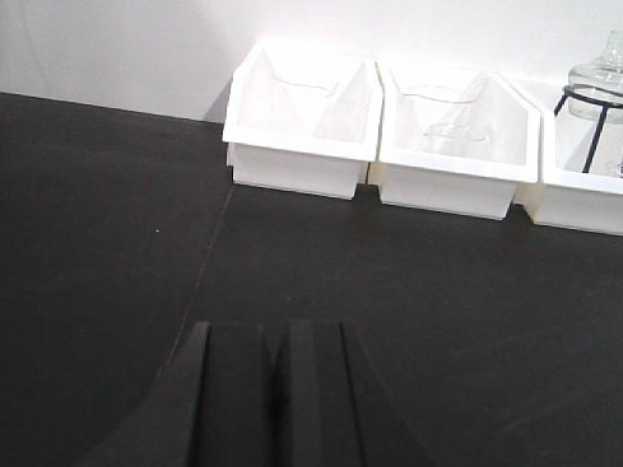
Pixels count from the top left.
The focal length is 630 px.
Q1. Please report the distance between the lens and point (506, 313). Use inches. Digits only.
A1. 20.0

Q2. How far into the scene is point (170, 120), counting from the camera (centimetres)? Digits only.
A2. 83.3

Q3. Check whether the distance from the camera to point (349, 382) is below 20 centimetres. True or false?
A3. True

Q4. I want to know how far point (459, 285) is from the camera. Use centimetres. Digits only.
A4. 53.7

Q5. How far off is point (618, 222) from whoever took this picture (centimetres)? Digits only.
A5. 67.2

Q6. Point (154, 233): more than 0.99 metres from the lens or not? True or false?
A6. False

